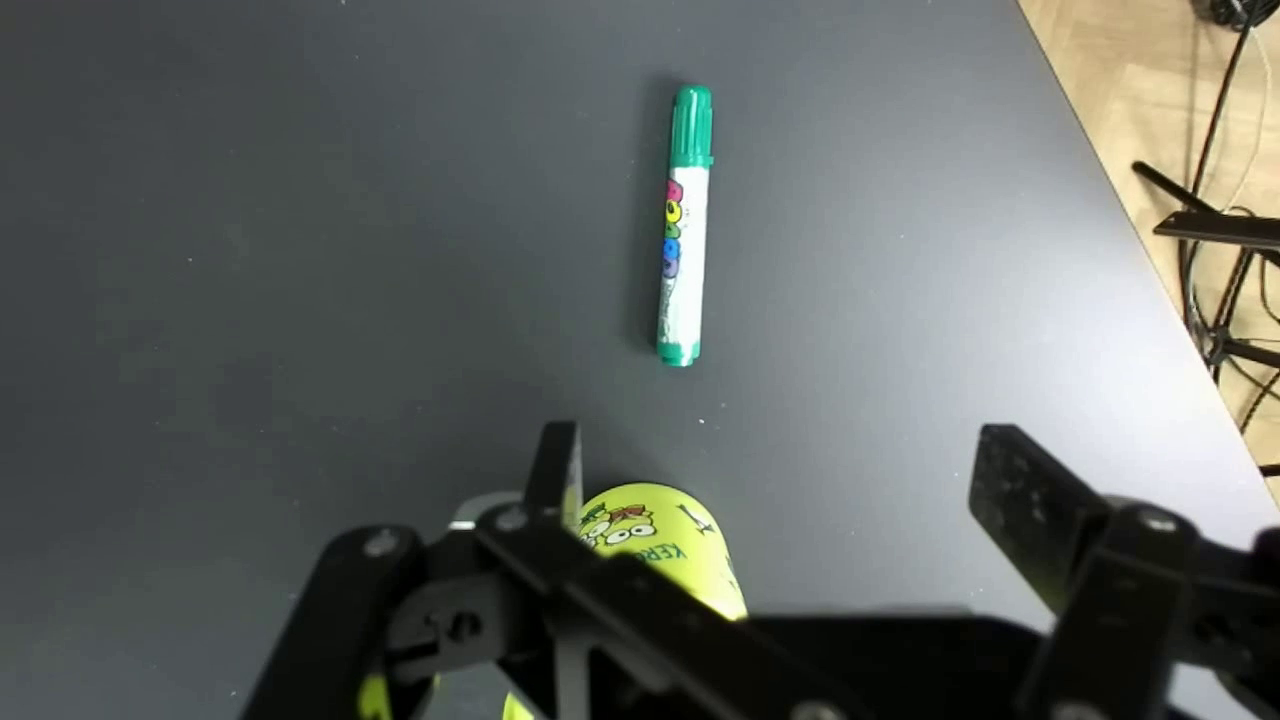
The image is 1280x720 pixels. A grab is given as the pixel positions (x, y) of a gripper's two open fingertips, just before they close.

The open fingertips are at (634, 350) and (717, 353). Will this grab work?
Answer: No

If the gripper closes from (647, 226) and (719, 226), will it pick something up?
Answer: Yes

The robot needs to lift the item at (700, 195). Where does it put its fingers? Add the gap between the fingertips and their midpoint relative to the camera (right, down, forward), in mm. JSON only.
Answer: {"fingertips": [[640, 225], [726, 229]], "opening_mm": 38, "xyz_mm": [18, -60, 325]}

